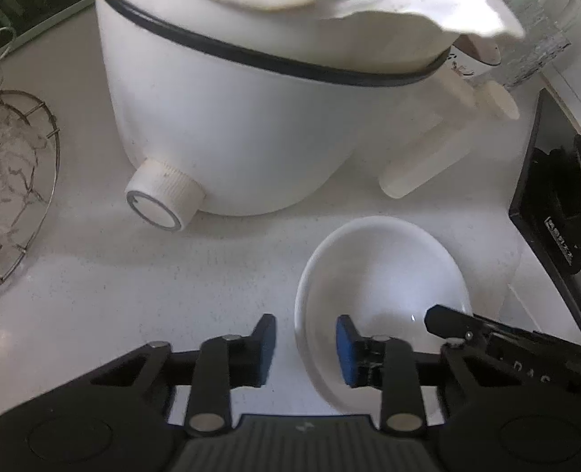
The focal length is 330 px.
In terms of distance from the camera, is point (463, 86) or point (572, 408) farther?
point (463, 86)

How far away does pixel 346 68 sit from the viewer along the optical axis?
9.2 centimetres

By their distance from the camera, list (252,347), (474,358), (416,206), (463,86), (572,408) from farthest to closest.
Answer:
(416,206) > (463,86) > (252,347) > (474,358) > (572,408)

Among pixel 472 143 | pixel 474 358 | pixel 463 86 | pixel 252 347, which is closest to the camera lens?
pixel 474 358

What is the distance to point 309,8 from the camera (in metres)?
0.066

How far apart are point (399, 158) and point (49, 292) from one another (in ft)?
0.770

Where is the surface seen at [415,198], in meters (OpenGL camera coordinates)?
(0.103, 0.031, -0.266)

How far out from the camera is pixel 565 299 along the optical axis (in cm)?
30.6

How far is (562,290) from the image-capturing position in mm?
305

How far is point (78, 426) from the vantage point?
50mm

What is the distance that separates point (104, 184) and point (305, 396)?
0.599 feet

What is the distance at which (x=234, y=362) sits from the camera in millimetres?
99

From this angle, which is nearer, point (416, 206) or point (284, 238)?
point (284, 238)

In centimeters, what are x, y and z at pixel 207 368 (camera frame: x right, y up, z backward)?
(-2.2, -3.5, -8.2)

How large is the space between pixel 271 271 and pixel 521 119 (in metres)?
0.458

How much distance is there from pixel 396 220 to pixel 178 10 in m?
0.161

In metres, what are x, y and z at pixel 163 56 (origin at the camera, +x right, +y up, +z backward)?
(-0.039, 0.055, -0.087)

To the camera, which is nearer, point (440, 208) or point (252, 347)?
point (252, 347)

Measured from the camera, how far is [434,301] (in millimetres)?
201

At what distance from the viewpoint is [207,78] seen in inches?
3.63

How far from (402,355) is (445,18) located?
9.2 cm

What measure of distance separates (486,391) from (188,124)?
126 millimetres

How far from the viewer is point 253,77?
90 millimetres
